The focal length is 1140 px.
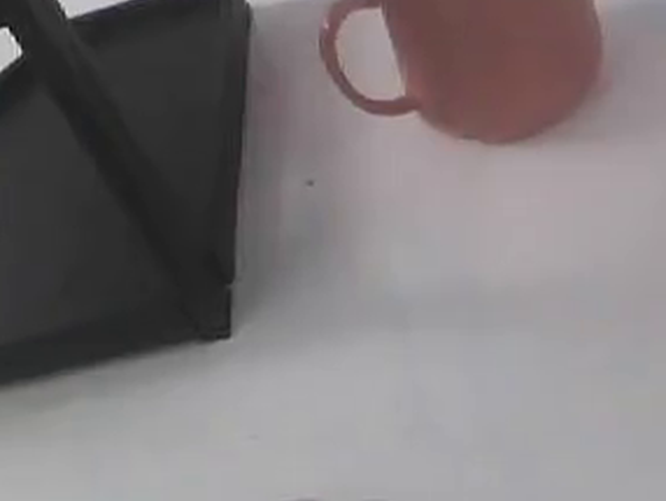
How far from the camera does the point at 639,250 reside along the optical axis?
1.511ft

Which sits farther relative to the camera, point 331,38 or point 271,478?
point 331,38

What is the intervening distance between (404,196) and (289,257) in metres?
0.059

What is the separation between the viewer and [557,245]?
0.475m

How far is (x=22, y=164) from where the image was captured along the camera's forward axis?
581 mm

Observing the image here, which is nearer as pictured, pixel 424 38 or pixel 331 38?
pixel 424 38

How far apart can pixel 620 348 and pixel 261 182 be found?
0.665 feet

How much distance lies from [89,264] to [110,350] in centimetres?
4.2

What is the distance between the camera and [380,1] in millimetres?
511

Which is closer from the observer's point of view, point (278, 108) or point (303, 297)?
point (303, 297)

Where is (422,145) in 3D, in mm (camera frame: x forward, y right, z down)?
(543, 42, -49)

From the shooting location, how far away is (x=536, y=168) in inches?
20.09

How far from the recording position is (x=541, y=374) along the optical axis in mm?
432

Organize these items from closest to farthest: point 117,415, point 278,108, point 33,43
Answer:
point 33,43 → point 117,415 → point 278,108

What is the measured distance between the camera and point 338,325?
0.479m

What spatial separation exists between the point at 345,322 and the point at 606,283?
0.107 m

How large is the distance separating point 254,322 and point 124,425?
0.070m

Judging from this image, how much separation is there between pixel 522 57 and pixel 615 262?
0.325 feet

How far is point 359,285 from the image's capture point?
0.492 meters

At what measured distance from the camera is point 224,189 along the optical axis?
53.6cm

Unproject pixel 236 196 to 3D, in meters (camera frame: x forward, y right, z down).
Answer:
(0.551, -0.046, -0.026)

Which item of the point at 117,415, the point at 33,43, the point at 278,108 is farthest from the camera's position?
the point at 278,108

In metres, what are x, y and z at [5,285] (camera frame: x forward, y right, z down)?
(0.520, -0.149, 0.016)
